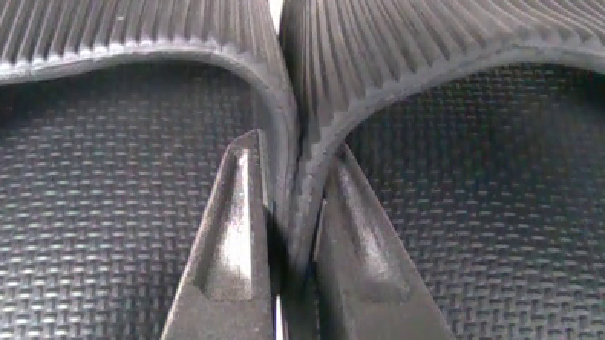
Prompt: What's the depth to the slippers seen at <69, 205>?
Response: 13.2 cm.

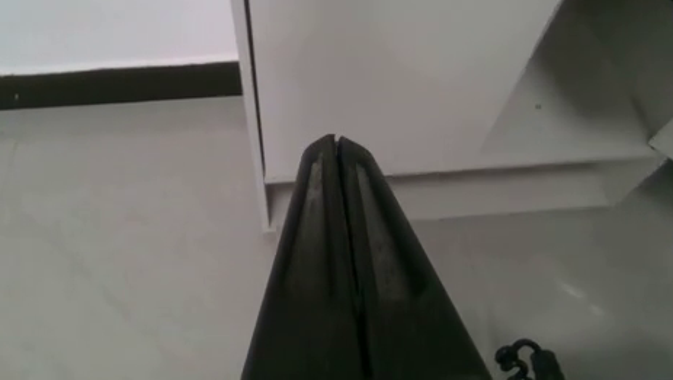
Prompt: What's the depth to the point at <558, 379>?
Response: 46.1 cm.

